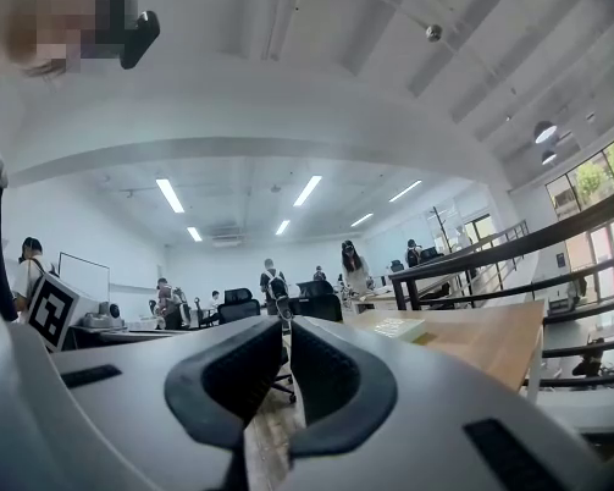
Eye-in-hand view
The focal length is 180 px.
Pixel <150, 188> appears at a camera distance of 2.96 metres.
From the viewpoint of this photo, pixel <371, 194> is 6.46 metres away.
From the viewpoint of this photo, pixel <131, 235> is 3.75 metres away.
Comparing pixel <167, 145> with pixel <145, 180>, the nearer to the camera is pixel <167, 145>.
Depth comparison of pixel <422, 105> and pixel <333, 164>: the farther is pixel <333, 164>.
